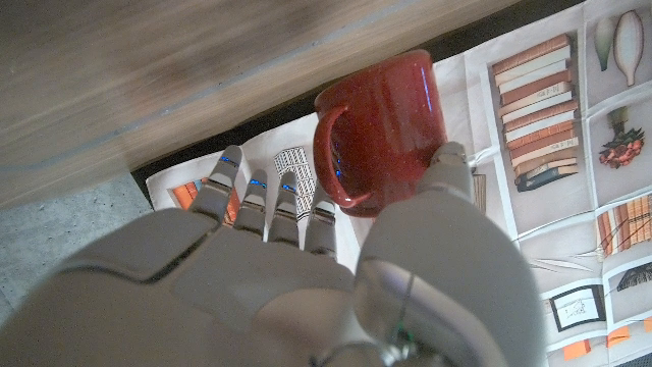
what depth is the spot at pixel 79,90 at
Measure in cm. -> Looks like 15.5 centimeters.
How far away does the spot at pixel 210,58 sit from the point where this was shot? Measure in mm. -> About 182 millimeters.
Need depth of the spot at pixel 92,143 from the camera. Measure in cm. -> The spot at pixel 92,143 sits about 25.5 centimeters away.
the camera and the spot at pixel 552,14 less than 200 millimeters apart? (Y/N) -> N
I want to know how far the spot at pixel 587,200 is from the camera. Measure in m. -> I'd estimate 0.482 meters.
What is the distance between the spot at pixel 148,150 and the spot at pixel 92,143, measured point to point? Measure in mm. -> Around 135 millimeters, point to point.
